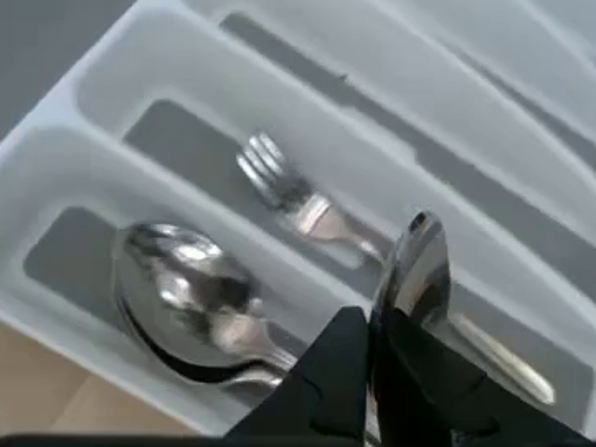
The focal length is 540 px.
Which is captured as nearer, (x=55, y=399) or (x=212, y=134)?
(x=55, y=399)

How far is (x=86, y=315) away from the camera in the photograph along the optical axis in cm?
19.2

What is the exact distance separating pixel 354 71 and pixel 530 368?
158 mm

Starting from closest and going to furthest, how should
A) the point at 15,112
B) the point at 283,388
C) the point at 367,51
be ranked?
the point at 283,388 → the point at 15,112 → the point at 367,51

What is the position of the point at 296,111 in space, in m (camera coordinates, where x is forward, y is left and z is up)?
(0.218, 0.001, 0.045)

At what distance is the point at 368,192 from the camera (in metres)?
0.227

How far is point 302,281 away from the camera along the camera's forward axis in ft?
0.627

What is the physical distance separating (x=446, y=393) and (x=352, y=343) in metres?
0.021

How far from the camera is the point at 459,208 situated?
0.218 m

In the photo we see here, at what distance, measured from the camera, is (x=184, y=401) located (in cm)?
16.7

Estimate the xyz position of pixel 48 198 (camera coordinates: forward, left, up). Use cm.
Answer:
(19.2, 8.9, 0.9)

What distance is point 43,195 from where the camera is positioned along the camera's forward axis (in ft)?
0.621

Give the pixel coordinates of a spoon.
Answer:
(416,272)

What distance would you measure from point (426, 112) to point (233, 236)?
0.399 feet

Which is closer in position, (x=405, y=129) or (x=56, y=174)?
(x=56, y=174)

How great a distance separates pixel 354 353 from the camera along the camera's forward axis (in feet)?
0.269

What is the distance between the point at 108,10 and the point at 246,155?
0.292 feet

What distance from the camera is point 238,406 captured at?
0.600 ft
